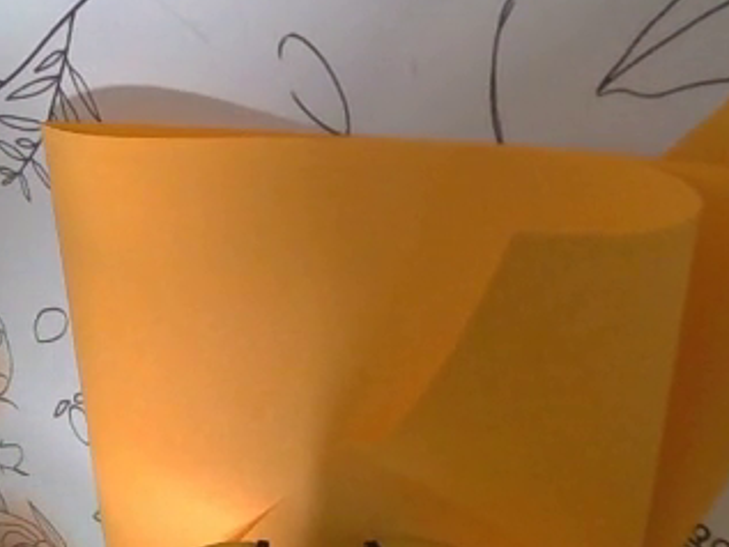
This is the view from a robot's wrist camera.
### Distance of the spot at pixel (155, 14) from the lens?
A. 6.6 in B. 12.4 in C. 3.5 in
C.

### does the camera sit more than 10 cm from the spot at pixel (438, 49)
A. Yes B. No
B.

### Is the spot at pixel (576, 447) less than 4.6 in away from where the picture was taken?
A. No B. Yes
B.

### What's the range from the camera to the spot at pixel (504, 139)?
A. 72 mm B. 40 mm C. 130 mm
A.

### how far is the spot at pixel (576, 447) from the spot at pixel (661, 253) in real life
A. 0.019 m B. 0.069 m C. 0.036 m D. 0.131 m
A.

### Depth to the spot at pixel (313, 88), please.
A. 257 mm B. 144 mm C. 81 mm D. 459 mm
C.

